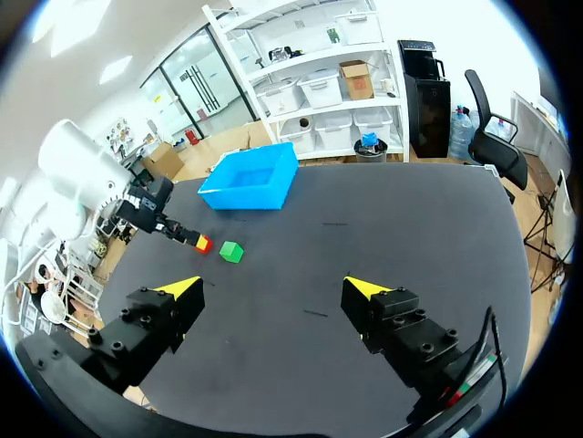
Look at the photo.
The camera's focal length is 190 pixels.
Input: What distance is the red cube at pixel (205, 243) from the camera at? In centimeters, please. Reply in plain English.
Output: From the lens, the red cube at pixel (205, 243) is about 39.1 centimeters away.
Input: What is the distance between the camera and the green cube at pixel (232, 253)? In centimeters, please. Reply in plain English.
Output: The z-distance from the camera to the green cube at pixel (232, 253) is 34.8 centimeters.
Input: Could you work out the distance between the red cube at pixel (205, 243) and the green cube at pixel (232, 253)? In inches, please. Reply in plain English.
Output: Taking depth into account, the red cube at pixel (205, 243) and the green cube at pixel (232, 253) are 3.4 inches apart.
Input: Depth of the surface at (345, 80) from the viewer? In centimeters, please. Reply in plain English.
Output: The depth of the surface at (345, 80) is 103.0 centimeters.
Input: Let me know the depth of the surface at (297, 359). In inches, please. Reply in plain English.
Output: The surface at (297, 359) appears at a camera distance of 8.1 inches.
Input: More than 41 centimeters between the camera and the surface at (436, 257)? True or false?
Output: false
